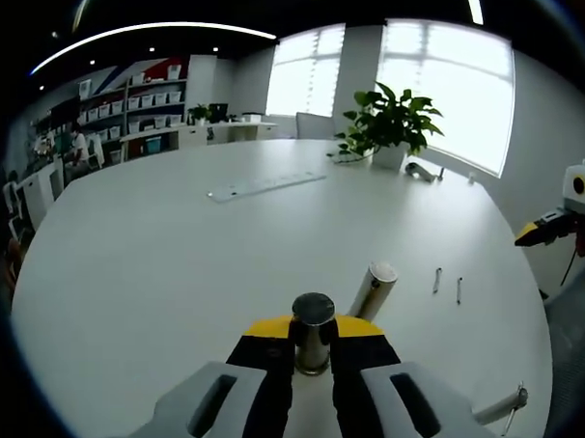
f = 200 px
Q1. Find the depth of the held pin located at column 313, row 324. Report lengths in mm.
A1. 81 millimeters

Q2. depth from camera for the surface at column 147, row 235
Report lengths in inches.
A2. 8.6 inches

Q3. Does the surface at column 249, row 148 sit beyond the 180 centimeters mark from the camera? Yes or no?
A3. No

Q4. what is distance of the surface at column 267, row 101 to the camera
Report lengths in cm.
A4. 373.8 centimeters

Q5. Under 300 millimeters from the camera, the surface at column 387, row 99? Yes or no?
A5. No

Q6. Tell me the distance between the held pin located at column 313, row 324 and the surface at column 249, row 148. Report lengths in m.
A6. 0.785 meters

